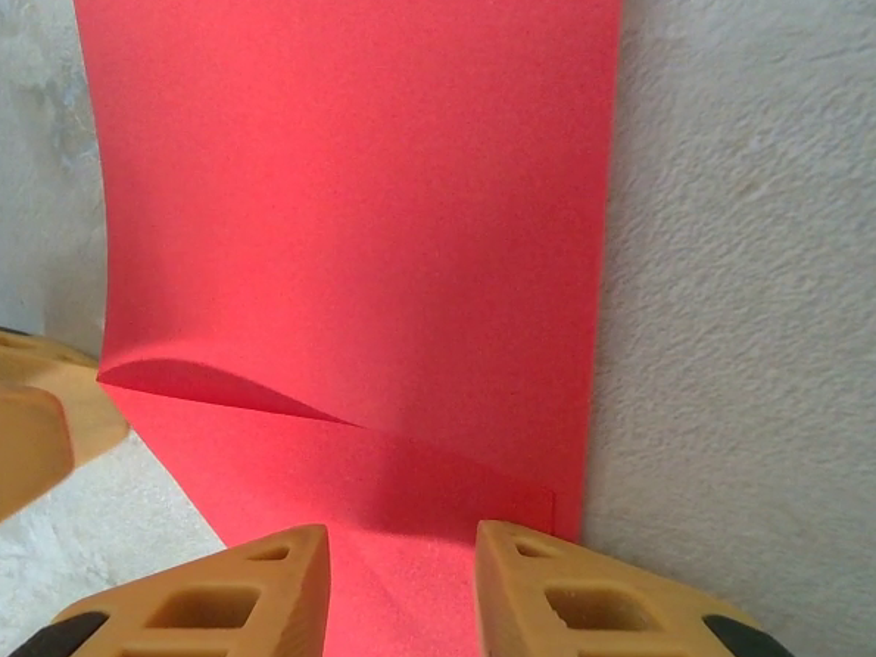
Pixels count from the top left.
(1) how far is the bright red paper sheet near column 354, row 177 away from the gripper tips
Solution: The distance from the fingertips to the bright red paper sheet near column 354, row 177 is 5.9 cm.
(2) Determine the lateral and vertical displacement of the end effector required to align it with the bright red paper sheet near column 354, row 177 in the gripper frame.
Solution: To line the gripper up with the bright red paper sheet near column 354, row 177 in its own frame, it should move 0.8 cm to the left and 5.6 cm up.
